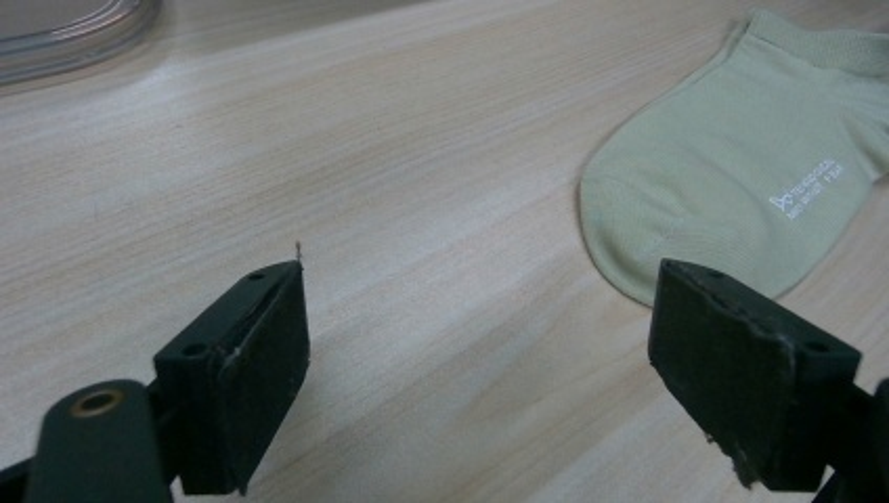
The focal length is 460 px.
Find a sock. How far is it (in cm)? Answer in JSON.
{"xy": [726, 183], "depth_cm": 17.0}
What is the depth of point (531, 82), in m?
0.18
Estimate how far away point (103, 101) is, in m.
0.14
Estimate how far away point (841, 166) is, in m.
0.19
